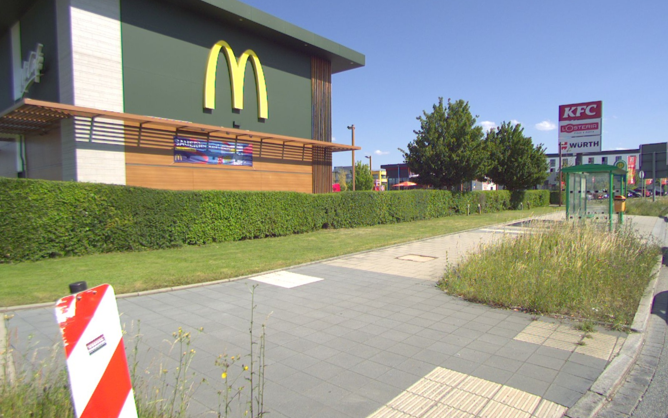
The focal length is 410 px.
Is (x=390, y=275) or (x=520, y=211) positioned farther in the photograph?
(x=520, y=211)

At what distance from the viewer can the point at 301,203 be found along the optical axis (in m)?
14.0

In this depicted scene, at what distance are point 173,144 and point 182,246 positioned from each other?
741 cm

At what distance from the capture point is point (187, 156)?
17443 mm

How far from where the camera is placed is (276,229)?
43.4 ft

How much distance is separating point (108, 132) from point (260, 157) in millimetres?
6839

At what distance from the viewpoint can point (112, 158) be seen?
15251 mm

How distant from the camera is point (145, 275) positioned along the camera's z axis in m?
7.20

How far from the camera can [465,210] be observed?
2401 centimetres

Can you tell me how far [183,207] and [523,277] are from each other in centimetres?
839

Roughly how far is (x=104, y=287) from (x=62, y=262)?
315cm

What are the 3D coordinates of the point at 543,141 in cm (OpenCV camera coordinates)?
(1586, -493, 3096)

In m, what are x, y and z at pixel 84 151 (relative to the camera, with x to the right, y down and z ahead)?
(-8.61, -1.90, 14.59)

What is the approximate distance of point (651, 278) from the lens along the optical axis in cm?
697

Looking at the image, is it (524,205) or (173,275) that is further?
(524,205)

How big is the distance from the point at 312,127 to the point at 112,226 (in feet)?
47.3

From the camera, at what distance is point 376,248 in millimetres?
10729

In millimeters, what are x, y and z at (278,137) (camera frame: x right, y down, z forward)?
(-2627, -3304, 19932)

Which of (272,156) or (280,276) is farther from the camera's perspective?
(272,156)

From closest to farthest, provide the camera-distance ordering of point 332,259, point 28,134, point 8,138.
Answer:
point 332,259 < point 28,134 < point 8,138

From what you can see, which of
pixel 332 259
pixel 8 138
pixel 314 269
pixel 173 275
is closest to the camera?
pixel 173 275

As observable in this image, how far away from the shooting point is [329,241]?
1205 cm

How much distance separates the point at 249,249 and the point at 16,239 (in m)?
4.79
